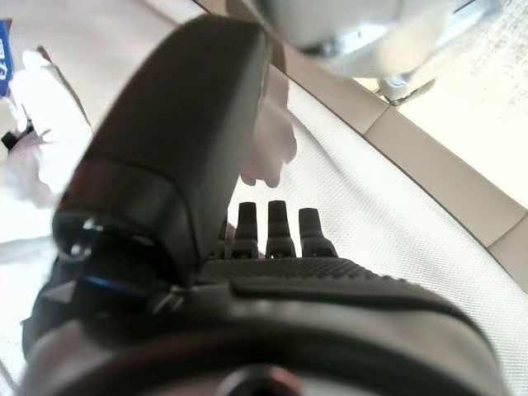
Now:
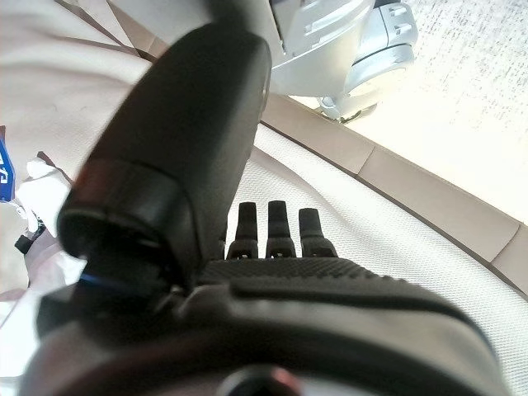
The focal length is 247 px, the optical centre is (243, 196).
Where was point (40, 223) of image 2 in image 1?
[29, 123]
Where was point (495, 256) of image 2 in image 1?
[497, 245]
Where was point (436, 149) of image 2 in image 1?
[456, 137]
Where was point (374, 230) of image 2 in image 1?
[371, 190]
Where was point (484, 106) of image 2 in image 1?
[517, 97]
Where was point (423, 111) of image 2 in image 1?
[451, 94]
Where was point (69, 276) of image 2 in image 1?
[43, 169]
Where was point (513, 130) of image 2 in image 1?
out of view
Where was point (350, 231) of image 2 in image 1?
[345, 185]
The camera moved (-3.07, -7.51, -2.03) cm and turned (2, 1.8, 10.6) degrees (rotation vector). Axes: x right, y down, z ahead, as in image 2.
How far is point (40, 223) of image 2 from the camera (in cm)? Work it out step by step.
Same point in image 1: (29, 123)
Lens distortion: small
With the camera's turn undone = (29, 123) rotated by (-2, -1.8, -10.6) degrees = (7, 172)
Shift in y = 172 - 223 = -51 px
Pixels from centre = 172 - 196 = -24 px
Depth = (focal length * move down - pixels from centre * move ahead) / shift = (247 * (-7.51) - (-24) * (-2.03)) / (-51) = (-1854.97 - 48.72) / (-51) = -1903.69 / (-51) = 37.3 cm
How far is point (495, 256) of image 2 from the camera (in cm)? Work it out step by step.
Same point in image 1: (497, 245)
Lens distortion: small
With the camera's turn undone = (497, 245) rotated by (-2, -1.8, -10.6) degrees = (488, 207)
Shift in y = 207 - 256 = -49 px
Pixels from centre = 207 - 196 = 11 px
Depth = (focal length * move down - pixels from centre * move ahead) / shift = (247 * (-7.51) - 11 * (-2.03)) / (-49) = (-1854.97 - (-22.33)) / (-49) = -1832.64 / (-49) = 37.4 cm
